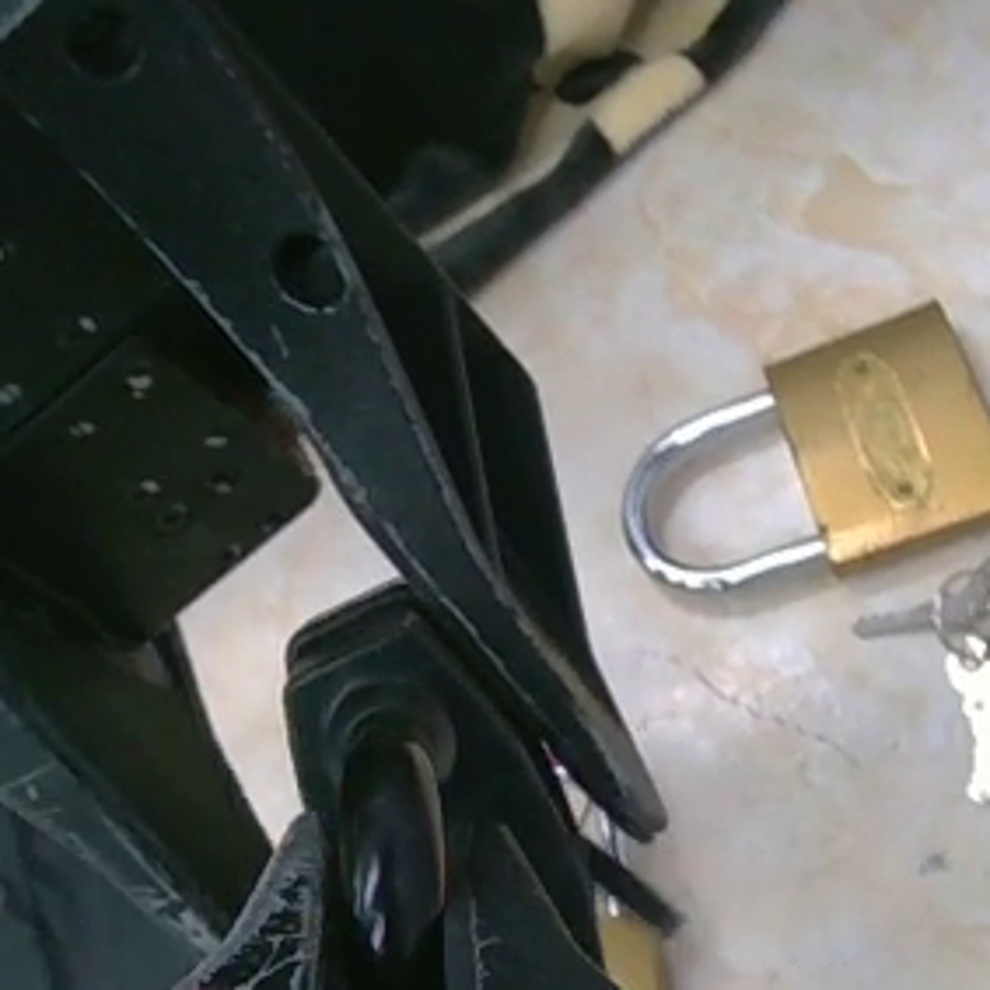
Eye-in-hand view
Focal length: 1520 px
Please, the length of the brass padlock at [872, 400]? Maybe 10 centimeters.
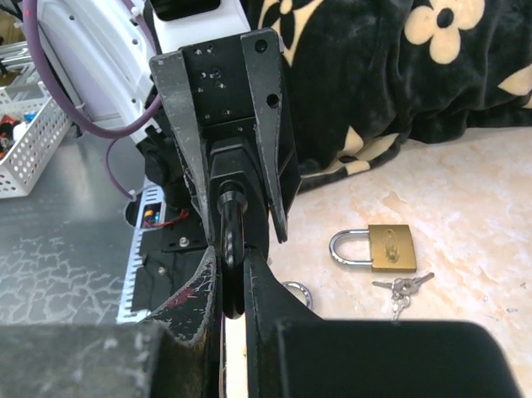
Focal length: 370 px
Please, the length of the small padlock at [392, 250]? Maybe 10 centimeters.
